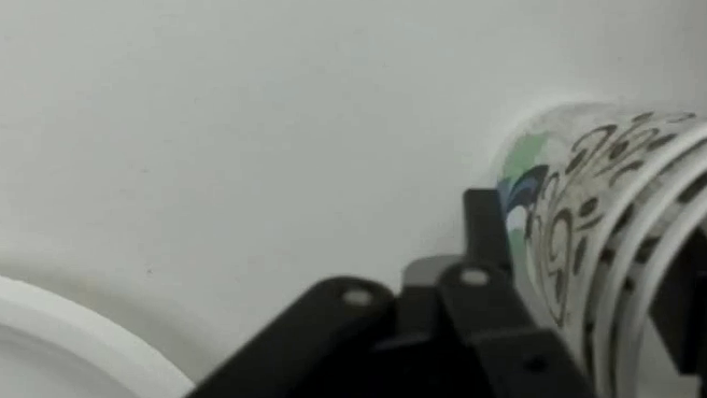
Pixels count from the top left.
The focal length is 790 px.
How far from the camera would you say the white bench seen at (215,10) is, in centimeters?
24.5cm
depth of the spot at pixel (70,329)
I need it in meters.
0.248m
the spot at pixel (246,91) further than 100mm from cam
Yes
